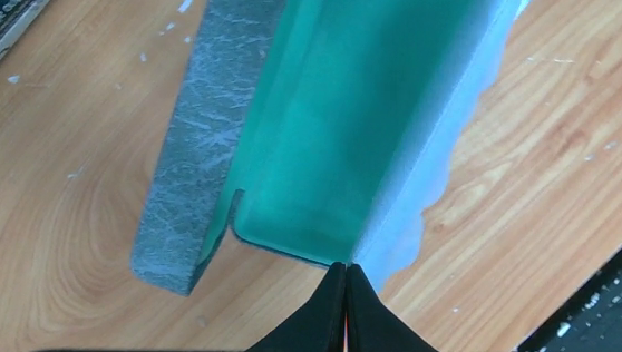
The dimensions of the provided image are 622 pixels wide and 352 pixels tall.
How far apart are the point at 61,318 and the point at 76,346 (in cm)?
1.6

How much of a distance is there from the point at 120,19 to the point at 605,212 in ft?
0.734

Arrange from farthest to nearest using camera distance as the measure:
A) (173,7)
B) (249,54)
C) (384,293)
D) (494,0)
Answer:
(384,293)
(173,7)
(494,0)
(249,54)

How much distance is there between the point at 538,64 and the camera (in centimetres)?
20.3

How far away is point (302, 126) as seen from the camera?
0.636ft

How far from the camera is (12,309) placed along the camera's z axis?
0.662ft

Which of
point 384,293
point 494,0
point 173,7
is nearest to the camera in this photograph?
point 494,0

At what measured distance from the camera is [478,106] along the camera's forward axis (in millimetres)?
204

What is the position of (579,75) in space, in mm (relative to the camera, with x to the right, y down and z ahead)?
(117, -44, 205)

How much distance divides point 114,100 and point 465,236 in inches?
6.18

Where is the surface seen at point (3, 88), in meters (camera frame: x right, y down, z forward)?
(-0.114, -0.032, 0.190)

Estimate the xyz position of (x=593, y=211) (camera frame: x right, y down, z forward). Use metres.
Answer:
(0.132, 0.016, 0.215)

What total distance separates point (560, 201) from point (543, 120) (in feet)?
0.125

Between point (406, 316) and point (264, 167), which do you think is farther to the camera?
point (406, 316)

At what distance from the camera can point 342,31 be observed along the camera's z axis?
189 mm

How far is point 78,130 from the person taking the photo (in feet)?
0.636

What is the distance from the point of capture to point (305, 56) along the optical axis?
0.190 m

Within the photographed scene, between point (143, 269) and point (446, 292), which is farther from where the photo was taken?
point (446, 292)

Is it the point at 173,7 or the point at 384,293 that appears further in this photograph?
the point at 384,293

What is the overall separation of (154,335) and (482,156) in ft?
0.532

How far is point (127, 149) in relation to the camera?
196 mm

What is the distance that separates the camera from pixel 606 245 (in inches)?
8.57

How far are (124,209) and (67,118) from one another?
0.133 feet
